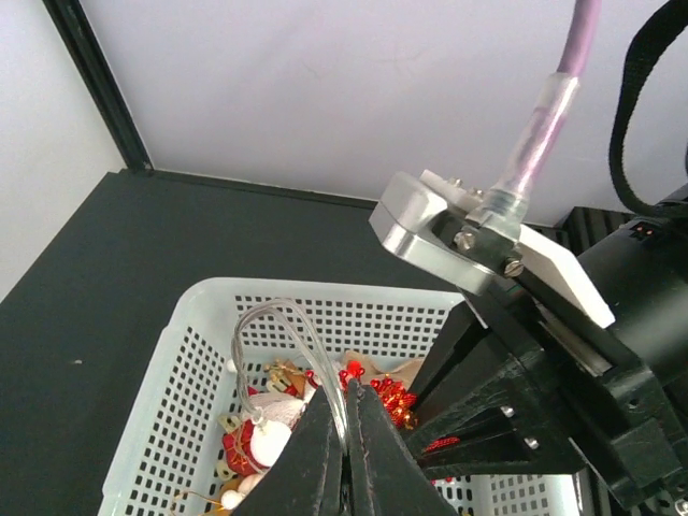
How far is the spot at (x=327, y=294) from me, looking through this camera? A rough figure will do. 42cm.
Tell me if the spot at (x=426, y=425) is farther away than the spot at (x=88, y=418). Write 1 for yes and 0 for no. 0
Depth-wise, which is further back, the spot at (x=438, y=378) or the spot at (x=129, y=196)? The spot at (x=129, y=196).
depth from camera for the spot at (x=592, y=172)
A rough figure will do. 59cm.
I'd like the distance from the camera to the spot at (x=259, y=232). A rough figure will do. 61cm.
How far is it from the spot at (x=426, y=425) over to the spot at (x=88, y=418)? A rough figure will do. 43cm.
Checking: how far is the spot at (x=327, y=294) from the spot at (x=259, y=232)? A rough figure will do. 23cm.
